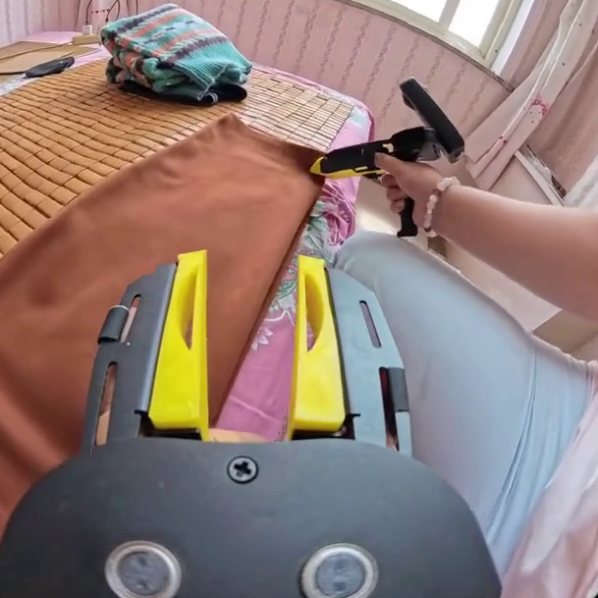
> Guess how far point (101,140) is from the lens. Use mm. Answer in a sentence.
The depth of point (101,140) is 327 millimetres.
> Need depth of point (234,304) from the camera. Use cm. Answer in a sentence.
Along the camera's viewing axis, point (234,304) is 26 centimetres out.
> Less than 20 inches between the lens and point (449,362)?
yep
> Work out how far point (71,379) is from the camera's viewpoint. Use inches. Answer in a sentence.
Measured from the camera, point (71,379) is 7 inches away.
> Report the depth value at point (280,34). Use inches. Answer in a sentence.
The camera sees point (280,34) at a depth of 40 inches.
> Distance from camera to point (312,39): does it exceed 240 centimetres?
nope
